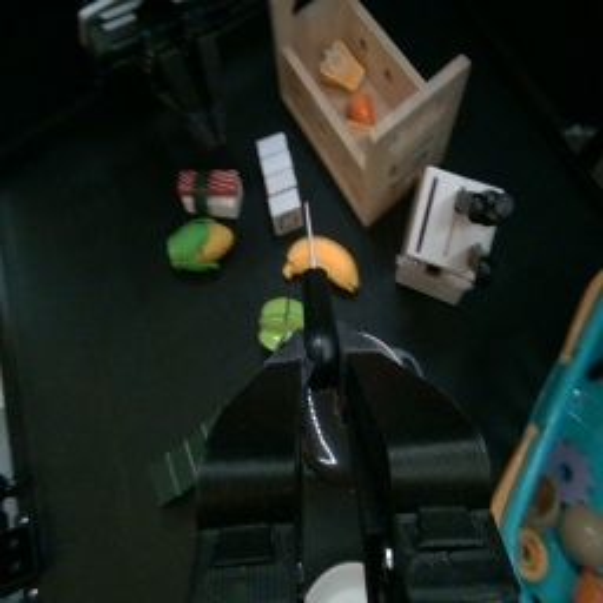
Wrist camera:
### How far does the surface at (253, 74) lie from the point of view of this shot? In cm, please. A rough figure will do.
Roughly 58 cm

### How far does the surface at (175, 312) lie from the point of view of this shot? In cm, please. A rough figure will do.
Roughly 48 cm

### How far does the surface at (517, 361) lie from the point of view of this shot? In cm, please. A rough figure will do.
Roughly 42 cm

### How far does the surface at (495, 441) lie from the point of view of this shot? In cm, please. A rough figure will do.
Roughly 40 cm

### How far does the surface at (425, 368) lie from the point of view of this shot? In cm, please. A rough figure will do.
Roughly 43 cm

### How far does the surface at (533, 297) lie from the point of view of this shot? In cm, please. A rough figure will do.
Roughly 44 cm

